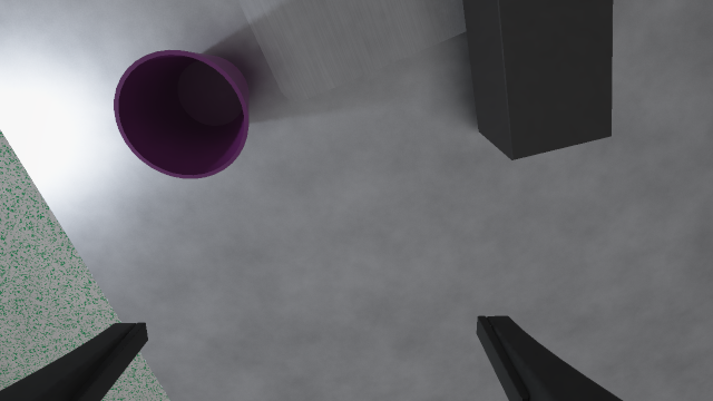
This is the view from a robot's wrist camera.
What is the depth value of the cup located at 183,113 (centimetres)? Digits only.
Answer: 38.6
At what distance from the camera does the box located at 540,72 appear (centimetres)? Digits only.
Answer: 31.6
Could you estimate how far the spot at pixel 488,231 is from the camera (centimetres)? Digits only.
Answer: 46.5
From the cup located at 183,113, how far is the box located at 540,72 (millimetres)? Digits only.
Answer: 290
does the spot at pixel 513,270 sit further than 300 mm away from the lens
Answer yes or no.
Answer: Yes.
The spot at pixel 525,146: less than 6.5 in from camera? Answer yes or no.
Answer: No.
